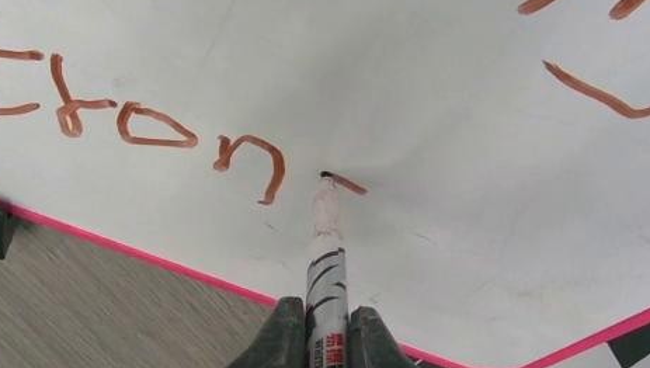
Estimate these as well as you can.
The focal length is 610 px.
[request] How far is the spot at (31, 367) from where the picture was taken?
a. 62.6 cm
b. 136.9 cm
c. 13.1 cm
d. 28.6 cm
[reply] d
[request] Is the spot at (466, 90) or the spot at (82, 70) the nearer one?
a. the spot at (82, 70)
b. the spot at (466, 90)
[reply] b
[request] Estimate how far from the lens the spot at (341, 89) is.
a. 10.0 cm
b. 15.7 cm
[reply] b
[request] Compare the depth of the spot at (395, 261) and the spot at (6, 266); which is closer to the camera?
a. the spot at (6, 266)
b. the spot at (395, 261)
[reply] b
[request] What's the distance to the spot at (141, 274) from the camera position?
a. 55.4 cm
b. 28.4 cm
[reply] b
